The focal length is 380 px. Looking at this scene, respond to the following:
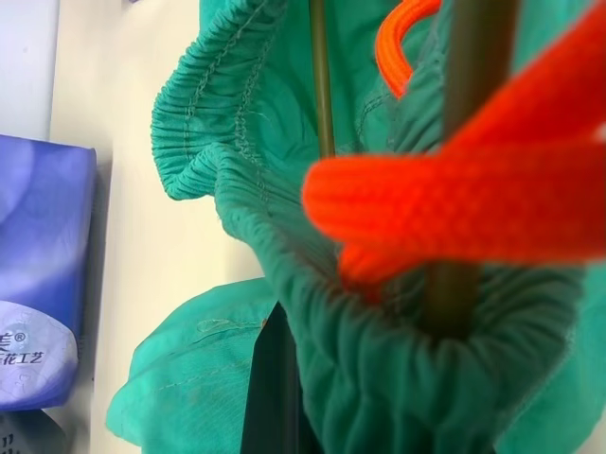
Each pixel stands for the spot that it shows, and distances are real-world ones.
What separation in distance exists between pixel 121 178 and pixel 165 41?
0.464 feet

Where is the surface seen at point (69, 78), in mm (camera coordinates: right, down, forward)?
(-326, -213, 519)

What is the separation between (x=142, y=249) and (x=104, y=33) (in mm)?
327

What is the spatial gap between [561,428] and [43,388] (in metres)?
0.373

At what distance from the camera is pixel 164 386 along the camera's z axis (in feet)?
0.452

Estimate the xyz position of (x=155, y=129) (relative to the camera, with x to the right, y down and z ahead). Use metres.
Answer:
(-0.046, -0.032, 0.118)

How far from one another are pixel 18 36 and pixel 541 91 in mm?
674

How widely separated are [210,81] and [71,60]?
1.802 feet

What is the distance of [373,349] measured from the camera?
0.189 feet

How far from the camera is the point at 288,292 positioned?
67 millimetres

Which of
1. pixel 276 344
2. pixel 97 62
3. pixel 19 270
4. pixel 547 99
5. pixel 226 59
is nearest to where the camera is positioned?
pixel 547 99

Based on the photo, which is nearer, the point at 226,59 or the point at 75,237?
the point at 226,59

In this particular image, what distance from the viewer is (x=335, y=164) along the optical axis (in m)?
0.063

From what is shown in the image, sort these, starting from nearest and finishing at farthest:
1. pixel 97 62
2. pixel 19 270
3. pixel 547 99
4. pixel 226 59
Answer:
pixel 547 99
pixel 226 59
pixel 19 270
pixel 97 62

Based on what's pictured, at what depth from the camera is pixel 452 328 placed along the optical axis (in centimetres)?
6.2

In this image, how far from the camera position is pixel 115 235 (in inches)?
14.25

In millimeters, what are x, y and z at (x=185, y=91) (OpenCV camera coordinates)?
(-35, -42, 114)

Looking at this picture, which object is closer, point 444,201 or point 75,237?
point 444,201

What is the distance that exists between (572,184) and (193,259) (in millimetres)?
255

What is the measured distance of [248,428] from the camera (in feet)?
0.207

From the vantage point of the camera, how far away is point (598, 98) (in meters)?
0.044

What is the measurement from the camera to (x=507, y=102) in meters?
0.048

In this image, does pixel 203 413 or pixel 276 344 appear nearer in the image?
pixel 276 344
